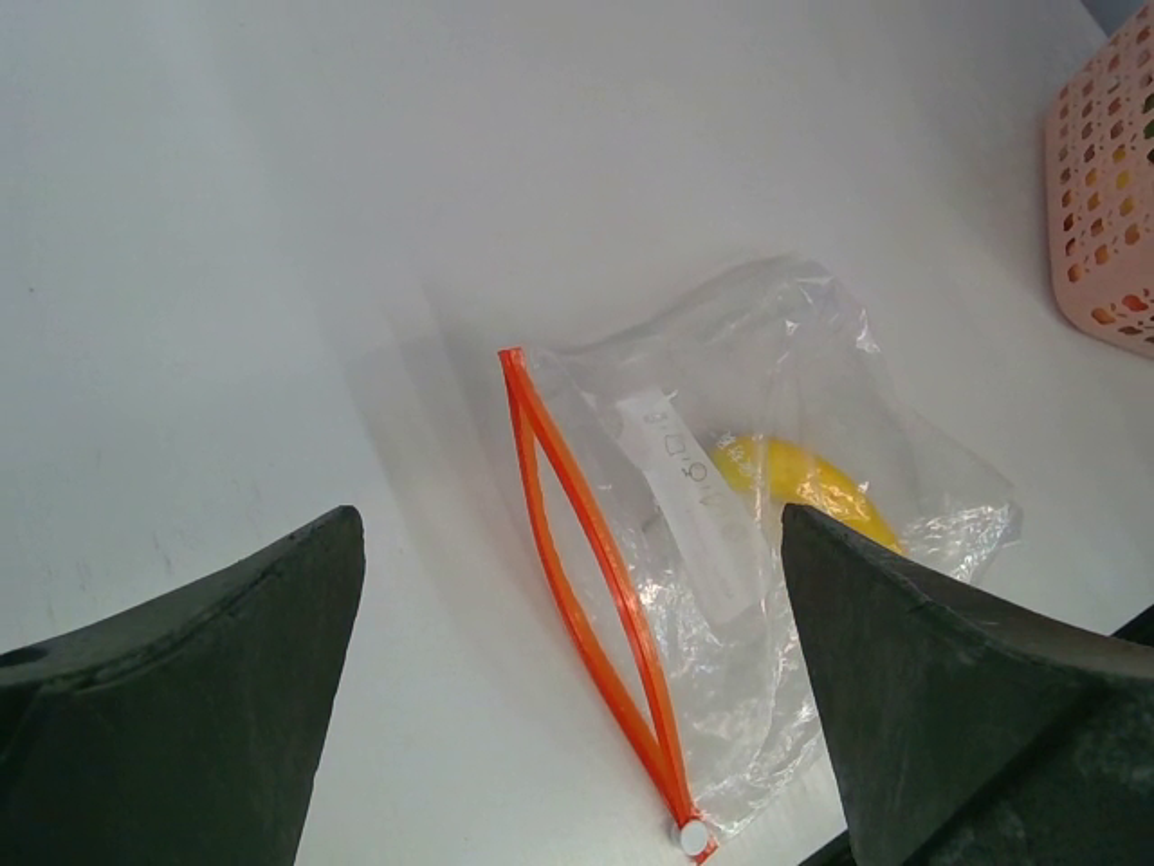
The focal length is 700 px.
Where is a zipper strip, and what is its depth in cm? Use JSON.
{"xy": [659, 753], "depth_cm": 33.6}
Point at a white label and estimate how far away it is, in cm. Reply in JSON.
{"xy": [718, 540], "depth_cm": 34.0}
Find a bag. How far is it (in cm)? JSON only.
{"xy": [727, 410], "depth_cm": 41.8}
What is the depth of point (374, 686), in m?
0.330
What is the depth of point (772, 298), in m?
0.454
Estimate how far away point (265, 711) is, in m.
0.102
